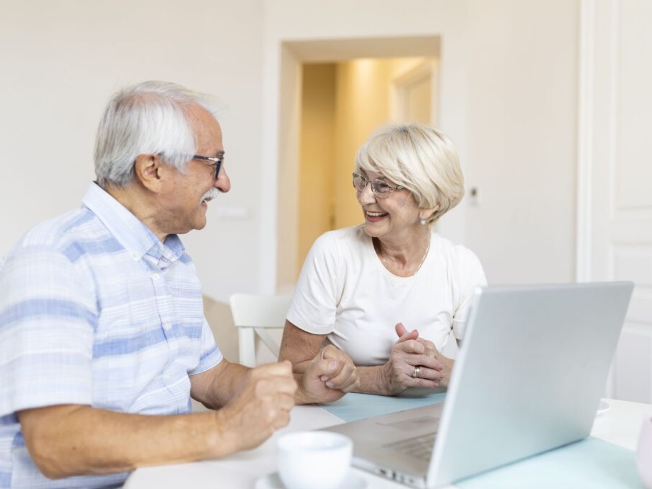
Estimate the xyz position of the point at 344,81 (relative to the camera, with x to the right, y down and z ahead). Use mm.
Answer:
(231, -2015, 7712)

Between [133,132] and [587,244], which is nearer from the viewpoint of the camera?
[133,132]

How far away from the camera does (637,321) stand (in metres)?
2.85

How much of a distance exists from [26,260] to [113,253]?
150 millimetres

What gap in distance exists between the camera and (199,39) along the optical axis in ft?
14.5

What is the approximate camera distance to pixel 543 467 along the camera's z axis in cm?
82

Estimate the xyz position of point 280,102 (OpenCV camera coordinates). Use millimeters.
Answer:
(-323, -1000, 4418)

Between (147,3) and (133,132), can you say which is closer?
(133,132)

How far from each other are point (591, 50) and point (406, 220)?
2144mm

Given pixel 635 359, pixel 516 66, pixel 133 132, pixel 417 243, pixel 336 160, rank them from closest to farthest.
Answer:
pixel 133 132 < pixel 417 243 < pixel 635 359 < pixel 516 66 < pixel 336 160

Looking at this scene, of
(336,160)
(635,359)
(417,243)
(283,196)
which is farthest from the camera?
(336,160)

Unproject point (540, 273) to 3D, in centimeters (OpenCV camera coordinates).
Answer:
(122, 16, 351)

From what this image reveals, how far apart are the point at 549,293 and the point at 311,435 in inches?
12.7

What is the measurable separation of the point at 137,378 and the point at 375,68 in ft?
18.7

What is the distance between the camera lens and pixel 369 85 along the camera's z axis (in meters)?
6.40

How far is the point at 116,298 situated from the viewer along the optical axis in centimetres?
98

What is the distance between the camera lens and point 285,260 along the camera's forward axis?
4.89m

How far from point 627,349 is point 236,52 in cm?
314

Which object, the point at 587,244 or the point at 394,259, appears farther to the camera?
the point at 587,244

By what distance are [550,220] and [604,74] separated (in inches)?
31.9

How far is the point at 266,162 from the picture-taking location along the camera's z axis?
4.39 meters

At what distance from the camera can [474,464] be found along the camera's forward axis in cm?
75

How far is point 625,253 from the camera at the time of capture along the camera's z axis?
2.91 m
